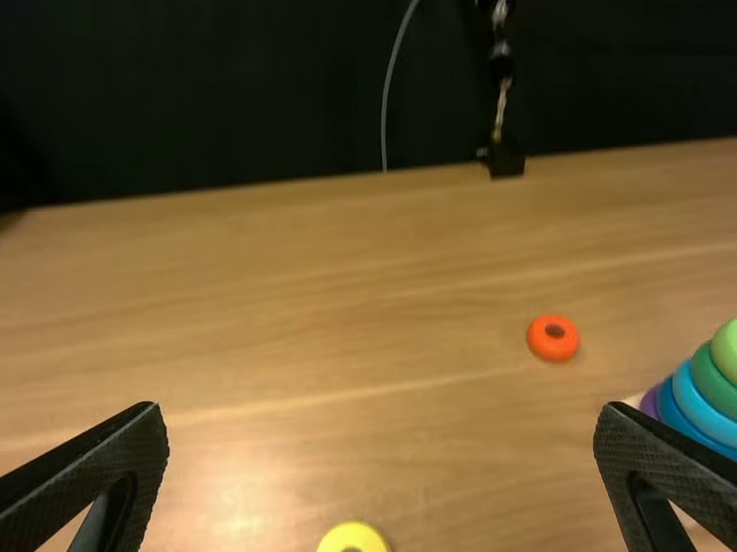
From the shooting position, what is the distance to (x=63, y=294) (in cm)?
46.4

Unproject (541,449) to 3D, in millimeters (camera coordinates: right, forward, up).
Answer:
(123, 326, -128)

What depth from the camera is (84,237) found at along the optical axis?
1.773ft

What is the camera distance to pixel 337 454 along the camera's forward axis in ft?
1.075

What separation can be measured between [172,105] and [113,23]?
0.110 metres

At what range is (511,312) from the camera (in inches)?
16.86

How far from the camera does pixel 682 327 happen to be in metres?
0.407

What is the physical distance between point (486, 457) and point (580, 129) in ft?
2.069

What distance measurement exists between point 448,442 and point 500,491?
48 mm

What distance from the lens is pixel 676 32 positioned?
26.45 inches

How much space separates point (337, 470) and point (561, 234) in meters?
0.363

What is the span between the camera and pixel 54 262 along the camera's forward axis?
1.659 ft

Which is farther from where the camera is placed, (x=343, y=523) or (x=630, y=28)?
(x=630, y=28)

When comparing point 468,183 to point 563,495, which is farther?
point 468,183

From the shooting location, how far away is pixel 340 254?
0.501m

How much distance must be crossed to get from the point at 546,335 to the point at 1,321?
516 millimetres

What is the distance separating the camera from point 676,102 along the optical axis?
0.739 m

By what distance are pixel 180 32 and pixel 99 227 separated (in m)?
0.268

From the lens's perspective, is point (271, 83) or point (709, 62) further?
point (709, 62)

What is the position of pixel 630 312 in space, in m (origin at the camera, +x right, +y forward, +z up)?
(0.244, 0.423, -0.037)

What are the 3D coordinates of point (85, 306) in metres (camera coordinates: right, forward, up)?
(-0.290, 0.451, -0.033)

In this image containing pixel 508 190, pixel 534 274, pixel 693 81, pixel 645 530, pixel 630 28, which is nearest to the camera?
pixel 645 530

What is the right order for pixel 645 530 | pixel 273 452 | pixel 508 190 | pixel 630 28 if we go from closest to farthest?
1. pixel 645 530
2. pixel 273 452
3. pixel 508 190
4. pixel 630 28
